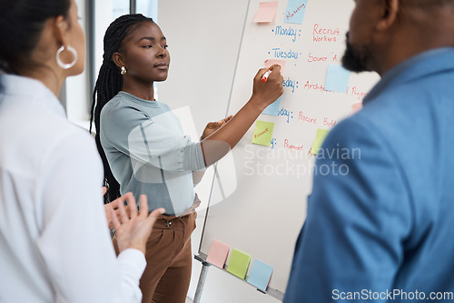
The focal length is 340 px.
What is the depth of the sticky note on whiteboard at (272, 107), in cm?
122.6
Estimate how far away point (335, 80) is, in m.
1.087
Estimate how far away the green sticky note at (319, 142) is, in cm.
112.3
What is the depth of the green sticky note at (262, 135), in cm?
125.6
